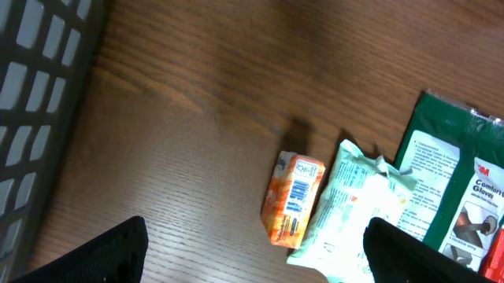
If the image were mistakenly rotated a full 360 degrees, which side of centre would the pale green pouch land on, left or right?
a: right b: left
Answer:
a
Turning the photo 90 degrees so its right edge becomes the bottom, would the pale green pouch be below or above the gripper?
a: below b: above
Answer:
a
